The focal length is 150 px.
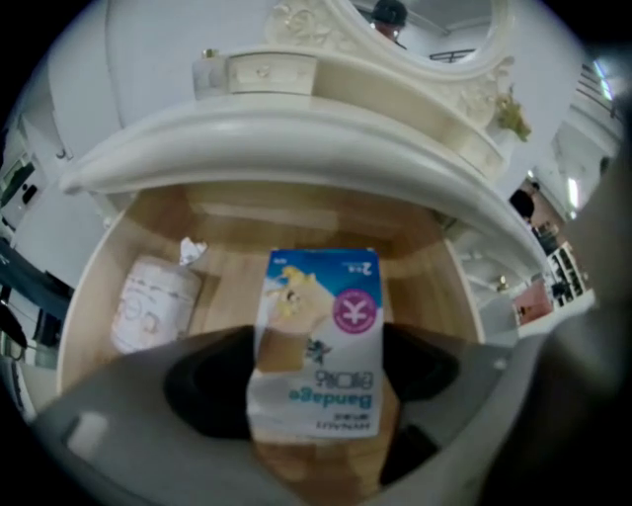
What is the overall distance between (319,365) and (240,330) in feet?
0.19

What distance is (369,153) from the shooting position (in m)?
0.06

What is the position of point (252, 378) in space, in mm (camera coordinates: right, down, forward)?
(-45, 88, 82)

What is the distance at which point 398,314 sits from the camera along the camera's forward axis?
14.8 cm

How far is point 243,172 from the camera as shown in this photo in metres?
0.06

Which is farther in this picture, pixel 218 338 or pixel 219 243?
pixel 219 243

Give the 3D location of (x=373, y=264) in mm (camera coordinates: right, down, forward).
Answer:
(44, 8, 109)

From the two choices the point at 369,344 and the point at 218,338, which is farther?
the point at 369,344

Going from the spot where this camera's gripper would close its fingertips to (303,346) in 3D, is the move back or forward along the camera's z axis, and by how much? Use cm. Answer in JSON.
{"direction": "back", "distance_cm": 1.9}

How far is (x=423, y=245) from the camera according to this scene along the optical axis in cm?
14.3

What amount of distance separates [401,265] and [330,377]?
0.498 ft

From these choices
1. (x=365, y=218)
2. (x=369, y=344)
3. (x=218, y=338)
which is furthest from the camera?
(x=365, y=218)

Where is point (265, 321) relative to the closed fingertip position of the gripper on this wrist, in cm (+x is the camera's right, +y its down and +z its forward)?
(-4.4, -0.5, -1.3)

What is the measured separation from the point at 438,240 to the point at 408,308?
84mm

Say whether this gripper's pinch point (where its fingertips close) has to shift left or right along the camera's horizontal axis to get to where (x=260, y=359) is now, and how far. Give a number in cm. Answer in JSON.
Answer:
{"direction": "left", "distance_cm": 4.7}

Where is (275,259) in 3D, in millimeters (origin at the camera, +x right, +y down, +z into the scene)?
(-32, 5, 111)

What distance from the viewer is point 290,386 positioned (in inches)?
3.08

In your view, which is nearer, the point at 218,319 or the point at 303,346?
the point at 303,346

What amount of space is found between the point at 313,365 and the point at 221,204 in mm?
195

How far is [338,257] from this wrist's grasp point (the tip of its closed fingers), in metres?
0.05

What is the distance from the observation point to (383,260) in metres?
0.18

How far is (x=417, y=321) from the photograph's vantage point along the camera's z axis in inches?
5.38

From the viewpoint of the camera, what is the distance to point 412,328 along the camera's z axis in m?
0.08

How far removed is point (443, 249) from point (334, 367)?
141mm

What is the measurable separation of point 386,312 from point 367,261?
79 mm

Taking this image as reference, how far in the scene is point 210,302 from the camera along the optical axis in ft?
0.40

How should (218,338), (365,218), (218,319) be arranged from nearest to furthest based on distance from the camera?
1. (218,338)
2. (218,319)
3. (365,218)
